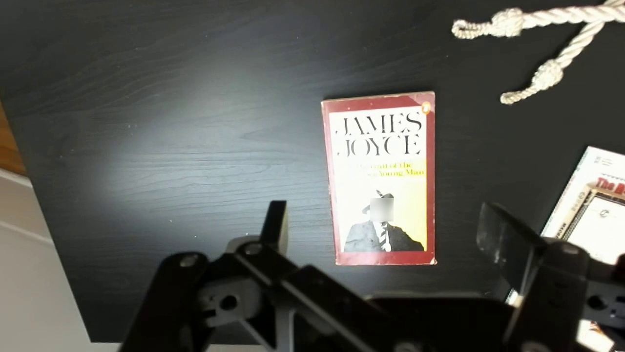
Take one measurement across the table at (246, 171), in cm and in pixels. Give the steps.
Real size ≈ 59.5 cm
Endpoints: (28, 171), (571, 171)
Size in the image = 571 − 28 = 543 px
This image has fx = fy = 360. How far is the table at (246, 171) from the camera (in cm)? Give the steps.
Distance = focal length × real size ÷ size in the image = 360 × 59.5 ÷ 543 = 39.4 cm
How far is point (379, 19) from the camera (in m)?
0.327
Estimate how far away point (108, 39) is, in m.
0.366
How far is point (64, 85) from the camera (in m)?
0.389
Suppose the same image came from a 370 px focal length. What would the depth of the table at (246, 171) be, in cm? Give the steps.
Distance = focal length × real size ÷ size in the image = 370 × 59.5 ÷ 543 = 40.5 cm
